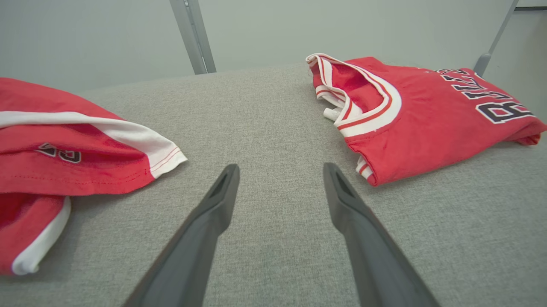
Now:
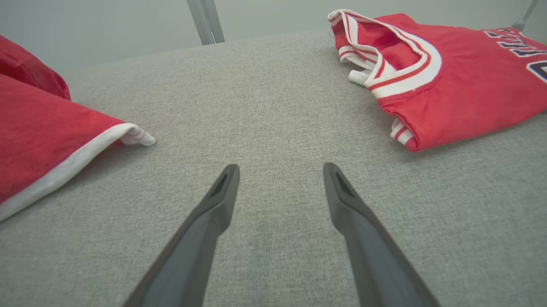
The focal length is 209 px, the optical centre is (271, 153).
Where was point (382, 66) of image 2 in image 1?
[349, 108]
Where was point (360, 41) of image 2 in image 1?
[333, 82]
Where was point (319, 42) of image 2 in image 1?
[300, 78]
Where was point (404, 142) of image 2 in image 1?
[366, 177]
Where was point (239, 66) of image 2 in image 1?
[226, 99]
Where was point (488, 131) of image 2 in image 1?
[441, 166]
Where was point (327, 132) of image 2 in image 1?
[303, 166]
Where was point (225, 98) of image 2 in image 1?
[212, 131]
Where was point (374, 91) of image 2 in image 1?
[342, 131]
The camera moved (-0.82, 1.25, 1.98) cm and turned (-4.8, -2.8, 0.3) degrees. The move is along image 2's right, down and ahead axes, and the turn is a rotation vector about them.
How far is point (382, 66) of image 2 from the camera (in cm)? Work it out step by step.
Match in image 1: (349, 108)
Lens distortion: small
Without the rotation = (349, 108) rotated by (4.8, 2.8, -0.3) degrees = (362, 88)
Shift in y = 88 - 66 = 22 px
Pixels from centre = 88 - 153 = -65 px
Depth = (focal length * move down - pixels from centre * move ahead) / shift = (209 * 1.25 - (-65) * 1.98) / 22 = (261.25 - (-128.7)) / 22 = 389.95 / 22 = 17.7 cm
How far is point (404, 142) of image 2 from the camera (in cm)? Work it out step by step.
Match in image 1: (366, 177)
Lens distortion: small
Without the rotation = (366, 177) rotated by (4.8, 2.8, -0.3) degrees = (378, 159)
Shift in x = 378 - 404 = -26 px
Pixels from centre = 378 - 271 = 107 px
Depth = (focal length * move right - pixels from centre * move ahead) / shift = (209 * (-0.82) - 107 * 1.98) / (-26) = (-171.38 - 211.86) / (-26) = -383.24 / (-26) = 14.7 cm
